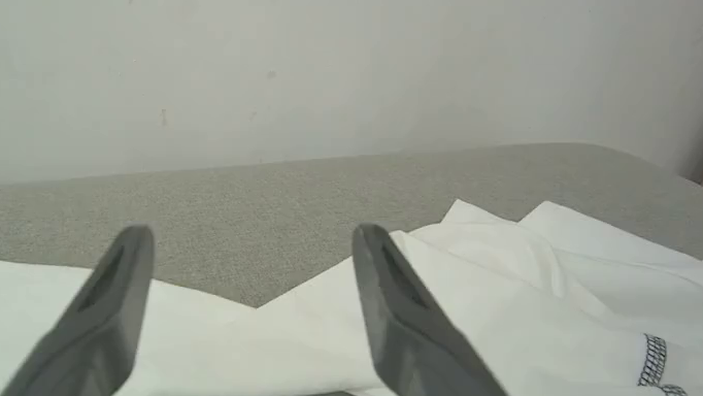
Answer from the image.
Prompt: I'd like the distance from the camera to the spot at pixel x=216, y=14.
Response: roughly 52.0 cm

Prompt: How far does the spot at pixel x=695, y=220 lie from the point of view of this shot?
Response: roughly 50.3 cm

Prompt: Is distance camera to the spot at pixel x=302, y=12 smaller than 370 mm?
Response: nope

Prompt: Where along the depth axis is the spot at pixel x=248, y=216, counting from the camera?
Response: roughly 37.1 cm

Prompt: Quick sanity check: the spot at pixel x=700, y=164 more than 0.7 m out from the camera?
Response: yep

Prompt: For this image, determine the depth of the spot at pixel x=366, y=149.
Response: roughly 70.4 cm

